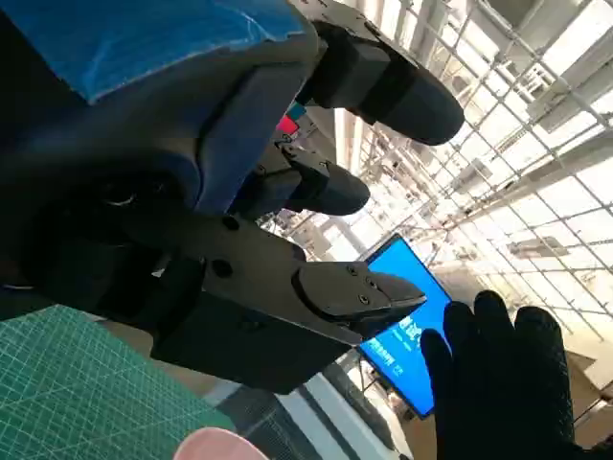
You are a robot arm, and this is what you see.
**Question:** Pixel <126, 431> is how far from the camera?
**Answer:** 36.8 centimetres

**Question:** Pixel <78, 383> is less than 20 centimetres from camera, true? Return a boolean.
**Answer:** false

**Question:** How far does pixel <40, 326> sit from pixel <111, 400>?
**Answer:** 10.1 centimetres

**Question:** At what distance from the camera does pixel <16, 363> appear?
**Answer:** 31.3 centimetres

